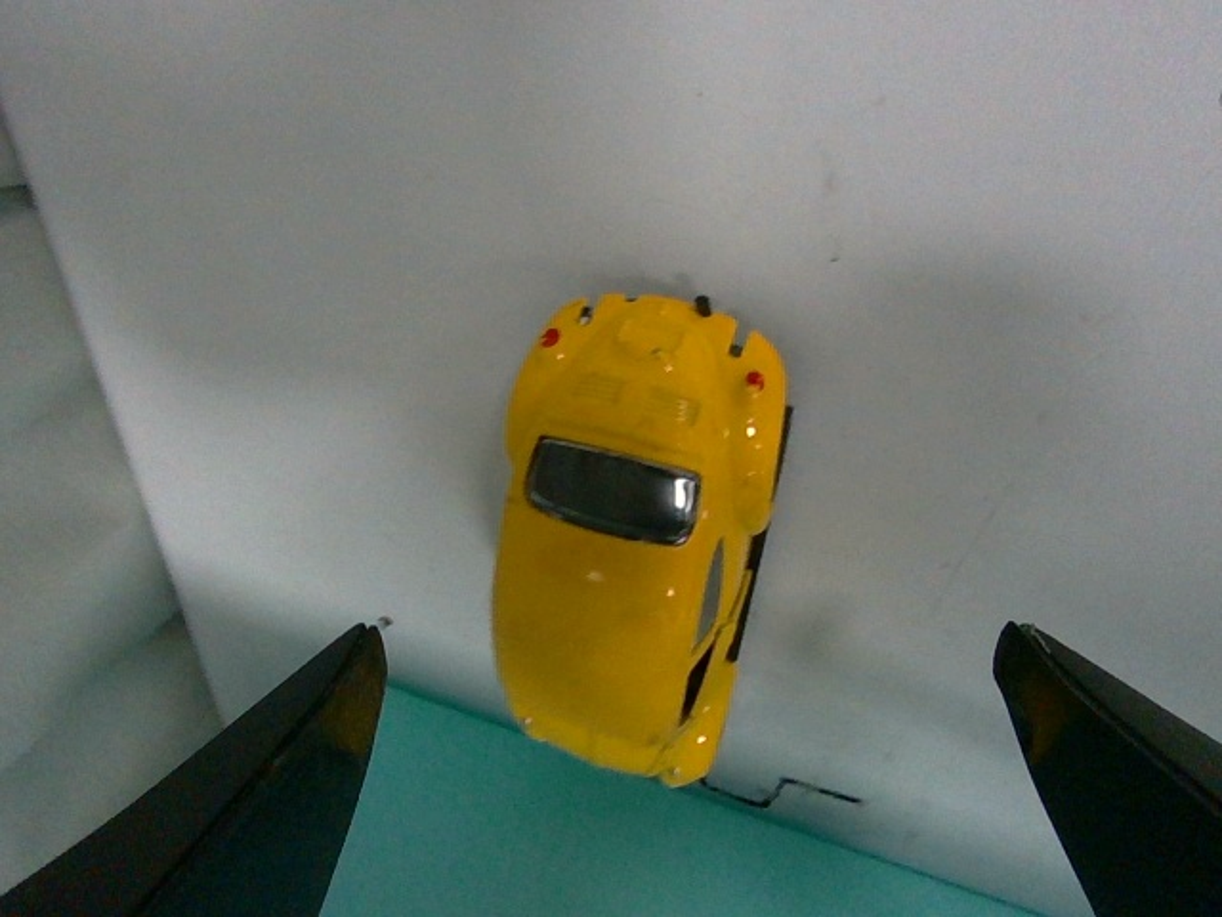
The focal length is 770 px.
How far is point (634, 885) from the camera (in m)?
0.182
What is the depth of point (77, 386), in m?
0.184
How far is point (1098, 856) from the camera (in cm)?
8.2
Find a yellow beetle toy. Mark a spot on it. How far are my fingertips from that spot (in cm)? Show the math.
Where the fingertips would meet: pixel (677, 630), depth ≈ 10.2 cm
Yellow beetle toy: pixel (634, 533), depth ≈ 10.5 cm
Forward = object depth - fingertip depth = 10.5 - 10.2 = 0.3 cm
Right of the fingertips ≈ -0.6 cm
Down from the fingertips ≈ -1.2 cm
Distance = sqrt(forward^2 + right^2 + down^2) = sqrt(0.3^2 + (-0.6)^2 + (-1.2)^2) = 1.4 cm
